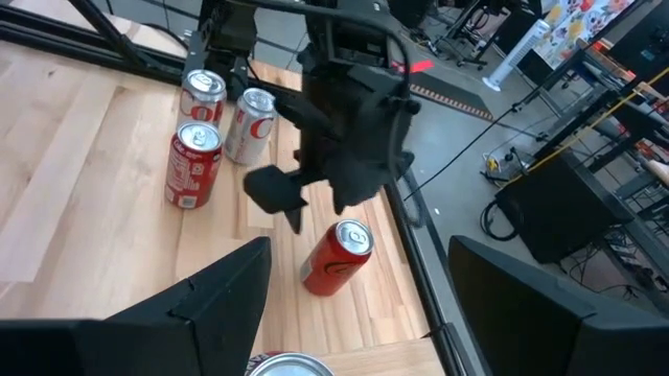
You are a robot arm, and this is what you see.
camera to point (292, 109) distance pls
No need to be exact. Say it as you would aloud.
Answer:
Thirty-seven centimetres
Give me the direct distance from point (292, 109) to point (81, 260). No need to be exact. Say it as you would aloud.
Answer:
Thirty centimetres
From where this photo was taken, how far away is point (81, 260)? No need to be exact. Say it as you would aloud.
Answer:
Thirty-nine centimetres
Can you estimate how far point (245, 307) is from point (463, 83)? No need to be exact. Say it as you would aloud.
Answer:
Four hundred fifty-one centimetres
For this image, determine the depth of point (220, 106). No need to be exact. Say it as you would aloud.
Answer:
Fifty-two centimetres
